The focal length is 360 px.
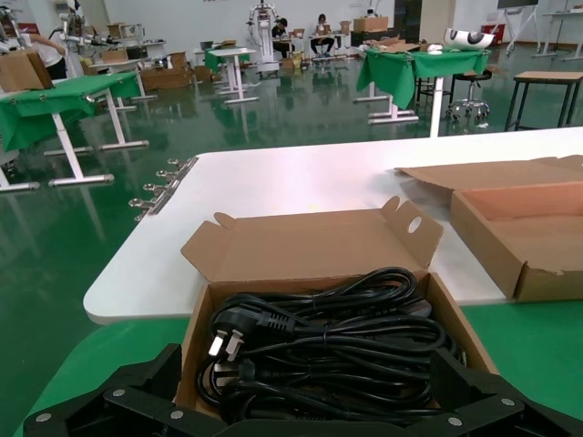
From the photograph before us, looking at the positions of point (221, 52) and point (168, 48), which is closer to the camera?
point (221, 52)

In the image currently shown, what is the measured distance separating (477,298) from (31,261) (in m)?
2.202

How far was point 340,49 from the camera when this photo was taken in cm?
586.9

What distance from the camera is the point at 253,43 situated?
5960mm

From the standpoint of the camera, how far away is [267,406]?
0.921 ft

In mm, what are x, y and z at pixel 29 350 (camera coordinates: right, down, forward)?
(-1000, 517, 1361)

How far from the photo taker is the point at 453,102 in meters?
3.633

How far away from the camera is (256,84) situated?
540.8 centimetres

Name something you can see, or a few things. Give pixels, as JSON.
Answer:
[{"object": "cords", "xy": [328, 350]}]

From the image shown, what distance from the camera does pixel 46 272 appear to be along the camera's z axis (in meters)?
1.804

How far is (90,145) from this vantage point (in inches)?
143.28

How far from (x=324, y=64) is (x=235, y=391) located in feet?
20.758

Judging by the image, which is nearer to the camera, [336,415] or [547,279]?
[336,415]

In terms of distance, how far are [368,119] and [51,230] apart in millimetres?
2973

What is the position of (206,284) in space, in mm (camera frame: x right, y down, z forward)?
(-89, 73, 383)

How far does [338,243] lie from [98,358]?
0.997 feet

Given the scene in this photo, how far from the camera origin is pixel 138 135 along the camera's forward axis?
3920 mm

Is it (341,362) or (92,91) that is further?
(92,91)
